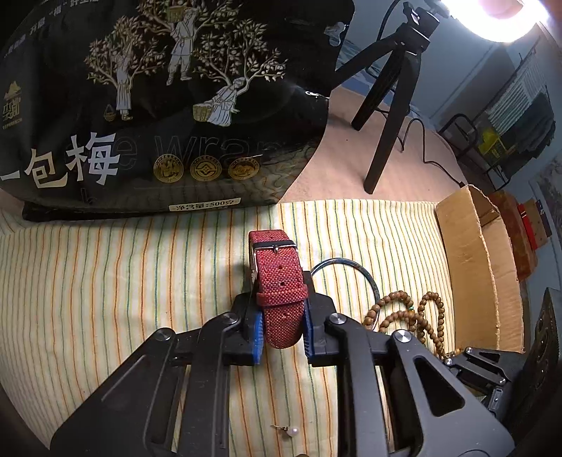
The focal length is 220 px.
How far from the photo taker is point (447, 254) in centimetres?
20.5

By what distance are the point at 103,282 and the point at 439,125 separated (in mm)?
2446

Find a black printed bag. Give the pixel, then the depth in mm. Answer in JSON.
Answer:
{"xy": [158, 105], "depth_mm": 76}

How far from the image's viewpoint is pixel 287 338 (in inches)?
3.40

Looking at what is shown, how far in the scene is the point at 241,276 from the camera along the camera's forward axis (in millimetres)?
131

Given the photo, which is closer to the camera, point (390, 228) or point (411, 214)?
point (390, 228)

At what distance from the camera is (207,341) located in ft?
0.214

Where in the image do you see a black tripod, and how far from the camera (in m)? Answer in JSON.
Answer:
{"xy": [397, 111], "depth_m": 0.163}

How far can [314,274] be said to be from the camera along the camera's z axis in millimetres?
147

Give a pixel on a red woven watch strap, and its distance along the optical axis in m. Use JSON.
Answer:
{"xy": [279, 278], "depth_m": 0.088}

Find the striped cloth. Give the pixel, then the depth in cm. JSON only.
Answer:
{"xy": [105, 281], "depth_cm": 9.6}

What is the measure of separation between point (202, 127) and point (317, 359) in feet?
0.356

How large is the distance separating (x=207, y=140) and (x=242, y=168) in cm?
2.5

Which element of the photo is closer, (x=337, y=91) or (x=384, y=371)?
(x=384, y=371)

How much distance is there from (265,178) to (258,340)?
0.281 ft

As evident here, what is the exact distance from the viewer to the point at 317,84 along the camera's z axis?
0.090 metres

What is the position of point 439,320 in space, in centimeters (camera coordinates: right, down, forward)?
(16.1, 10.0, 16.0)

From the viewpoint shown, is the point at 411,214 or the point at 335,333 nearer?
the point at 335,333

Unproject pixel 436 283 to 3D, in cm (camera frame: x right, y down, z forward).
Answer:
(16.5, 6.6, 18.1)

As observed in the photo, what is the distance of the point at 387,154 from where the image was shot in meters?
0.195

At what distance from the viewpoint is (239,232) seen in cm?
14.4
